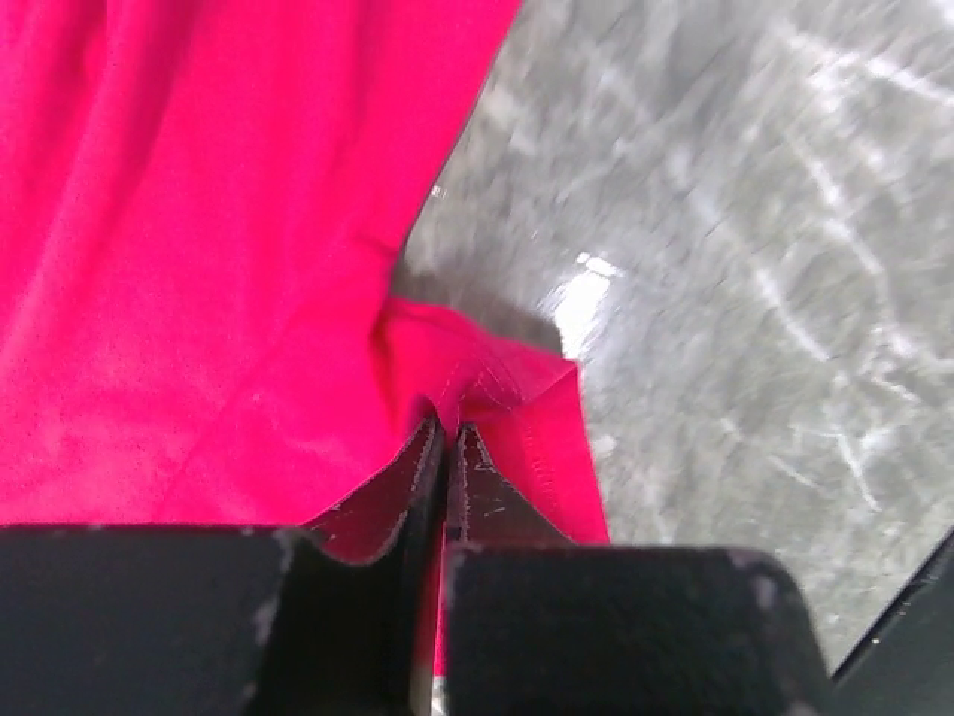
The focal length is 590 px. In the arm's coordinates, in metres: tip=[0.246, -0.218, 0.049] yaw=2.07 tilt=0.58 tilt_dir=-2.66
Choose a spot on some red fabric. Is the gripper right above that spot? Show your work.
Red fabric: pixel (219, 167)
Where the gripper would land: (454, 402)
Error right in the picture ≈ -0.067 m
Error up in the picture ≈ 0.064 m
Picture right, in the arm's axes = (cos(yaw), sin(yaw)) = (cos(2.07), sin(2.07)) = (-0.479, 0.878)
Picture up, in the arm's axes = (-sin(yaw), cos(yaw)) = (-0.878, -0.479)
Move = error right × picture right + error up × picture up = -0.067 × (-0.479, 0.878) + 0.064 × (-0.878, -0.479) = (-0.024, -0.089) m
Goal = tip + move = (0.246, -0.218) + (-0.024, -0.089) = (0.222, -0.307) m
Length of the move = √((-0.024)² + (-0.089)²) = 0.092 m
Lined up (within 0.02 m)? 0.092 ≥ 0.02, so no
